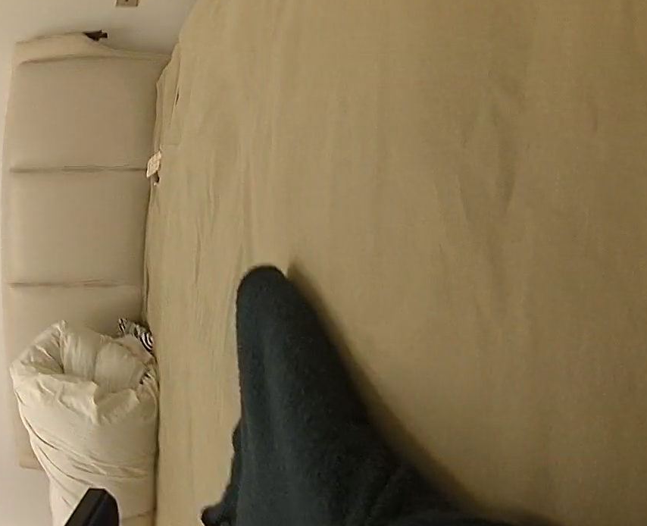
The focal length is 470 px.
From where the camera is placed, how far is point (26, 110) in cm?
142.3

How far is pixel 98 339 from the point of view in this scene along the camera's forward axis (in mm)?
1366

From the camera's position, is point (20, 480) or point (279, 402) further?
point (20, 480)

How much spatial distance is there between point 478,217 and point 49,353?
149.5cm

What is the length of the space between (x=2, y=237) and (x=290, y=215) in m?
1.74

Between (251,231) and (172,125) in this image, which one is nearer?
(251,231)

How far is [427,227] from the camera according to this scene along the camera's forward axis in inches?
4.76

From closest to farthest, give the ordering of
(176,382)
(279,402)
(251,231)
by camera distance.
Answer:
(279,402)
(251,231)
(176,382)

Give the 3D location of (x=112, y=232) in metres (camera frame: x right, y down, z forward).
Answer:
(-0.748, -0.136, 1.566)

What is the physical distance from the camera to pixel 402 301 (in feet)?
0.42

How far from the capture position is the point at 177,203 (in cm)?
79.0

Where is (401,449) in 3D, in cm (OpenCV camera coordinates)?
(2.3, 5.0, 12.0)

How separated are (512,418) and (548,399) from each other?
0.01 m

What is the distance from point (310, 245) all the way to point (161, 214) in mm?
1008

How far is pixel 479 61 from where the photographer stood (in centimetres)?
10.2

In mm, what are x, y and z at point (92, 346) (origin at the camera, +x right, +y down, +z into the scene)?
(-722, 242, 1316)

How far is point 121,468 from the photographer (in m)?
1.06

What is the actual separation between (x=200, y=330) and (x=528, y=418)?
1.496 ft

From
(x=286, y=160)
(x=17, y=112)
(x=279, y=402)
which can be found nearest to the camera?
(x=279, y=402)

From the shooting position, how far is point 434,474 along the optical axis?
10.5 centimetres

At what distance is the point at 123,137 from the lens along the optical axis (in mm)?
1528

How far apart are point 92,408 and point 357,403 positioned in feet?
3.69
